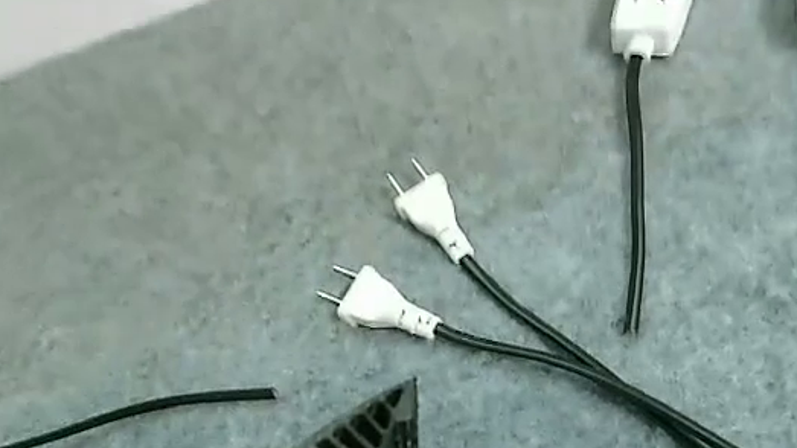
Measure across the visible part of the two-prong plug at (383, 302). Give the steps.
Real span ≈ 1.8 cm
Edge pixels: (366, 326), (394, 288)
Span in the image = sqrt((394 - 366)^2 + (326 - 288)^2) = 47 px
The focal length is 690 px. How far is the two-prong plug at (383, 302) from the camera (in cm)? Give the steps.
Depth = focal length * real span / span in the image = 690 * 1.8 / 47 = 26.4 cm
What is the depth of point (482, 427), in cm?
24.0
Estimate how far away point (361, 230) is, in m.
0.299
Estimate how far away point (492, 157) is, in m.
0.300
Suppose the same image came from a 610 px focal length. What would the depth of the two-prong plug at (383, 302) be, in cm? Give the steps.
Depth = focal length * real span / span in the image = 610 * 1.8 / 47 = 23.4 cm
